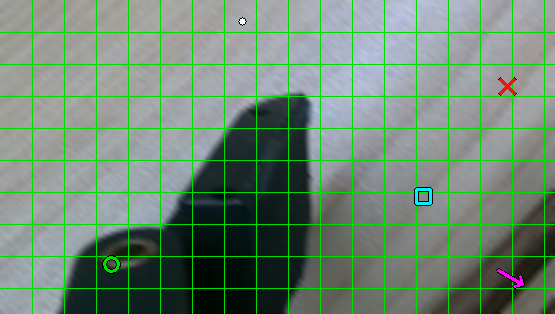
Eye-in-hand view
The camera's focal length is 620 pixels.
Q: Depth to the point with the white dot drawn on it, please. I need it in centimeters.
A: Depth: 13.1 centimetres.
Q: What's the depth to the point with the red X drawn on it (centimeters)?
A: The depth is 11.4 centimetres.
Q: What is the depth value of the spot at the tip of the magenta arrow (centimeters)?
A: The camera is 10.3 centimetres from the spot at the tip of the magenta arrow.
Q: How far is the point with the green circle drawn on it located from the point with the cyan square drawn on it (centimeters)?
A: Around 6.1 centimetres.
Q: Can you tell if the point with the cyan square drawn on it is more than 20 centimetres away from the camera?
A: no
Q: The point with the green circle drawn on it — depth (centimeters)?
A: I'd say 6.9 centimetres.
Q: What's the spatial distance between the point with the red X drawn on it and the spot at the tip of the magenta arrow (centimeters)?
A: 3.8 centimetres or so.
